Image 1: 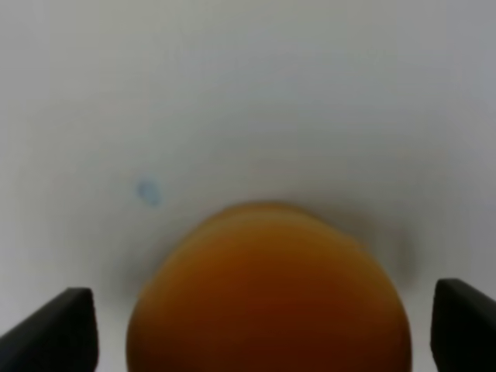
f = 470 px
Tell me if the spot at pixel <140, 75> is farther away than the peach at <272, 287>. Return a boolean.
True

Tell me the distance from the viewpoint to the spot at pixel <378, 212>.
I'd say 5.0 in.

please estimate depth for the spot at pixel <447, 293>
4.3 in from the camera.

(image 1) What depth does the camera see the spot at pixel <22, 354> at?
3.5 in from the camera.

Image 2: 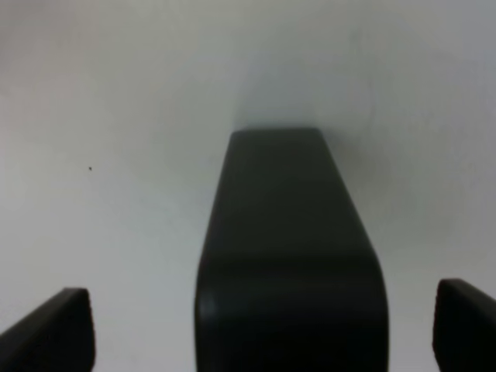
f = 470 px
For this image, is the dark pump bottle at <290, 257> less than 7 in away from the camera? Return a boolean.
True

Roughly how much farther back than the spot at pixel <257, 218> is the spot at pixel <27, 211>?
Just about 3.3 in.

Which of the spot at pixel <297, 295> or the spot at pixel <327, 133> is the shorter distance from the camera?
Looks like the spot at pixel <297, 295>.

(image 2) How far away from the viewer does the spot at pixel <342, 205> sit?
Roughly 3.9 in.

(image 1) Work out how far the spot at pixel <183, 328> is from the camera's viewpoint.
It's 3.7 in away.

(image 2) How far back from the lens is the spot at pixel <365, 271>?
Approximately 3.2 in.

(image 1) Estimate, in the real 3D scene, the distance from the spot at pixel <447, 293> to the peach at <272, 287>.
Roughly 1.7 in in a straight line.

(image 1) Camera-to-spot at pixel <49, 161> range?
4.7 in, roughly.

